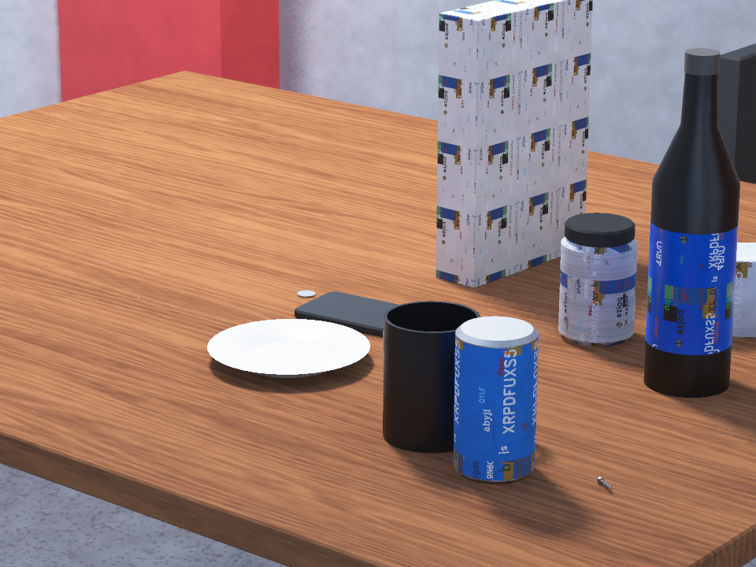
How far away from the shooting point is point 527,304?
89.76 inches

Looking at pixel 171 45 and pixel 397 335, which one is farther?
pixel 171 45

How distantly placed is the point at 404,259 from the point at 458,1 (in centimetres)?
263.5

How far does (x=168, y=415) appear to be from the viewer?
1997mm

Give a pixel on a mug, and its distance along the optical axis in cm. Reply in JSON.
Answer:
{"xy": [420, 374], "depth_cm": 189.8}

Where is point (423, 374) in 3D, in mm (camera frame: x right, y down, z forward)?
(37, 74, 1898)

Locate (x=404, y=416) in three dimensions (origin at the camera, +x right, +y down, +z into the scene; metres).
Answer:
(0.022, 0.110, 1.916)

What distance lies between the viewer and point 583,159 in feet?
7.93

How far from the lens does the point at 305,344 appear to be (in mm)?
2156

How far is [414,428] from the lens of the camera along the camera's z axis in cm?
191.5

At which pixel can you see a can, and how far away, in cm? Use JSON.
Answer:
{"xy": [495, 399], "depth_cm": 183.1}

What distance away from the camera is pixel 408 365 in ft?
6.23

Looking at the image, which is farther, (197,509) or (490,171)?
(490,171)

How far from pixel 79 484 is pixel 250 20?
2635mm

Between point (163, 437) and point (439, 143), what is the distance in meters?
0.51

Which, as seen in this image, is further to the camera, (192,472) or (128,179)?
(128,179)

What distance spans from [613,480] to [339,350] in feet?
1.18

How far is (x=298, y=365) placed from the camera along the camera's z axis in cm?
210.2

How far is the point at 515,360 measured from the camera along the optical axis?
1823 mm
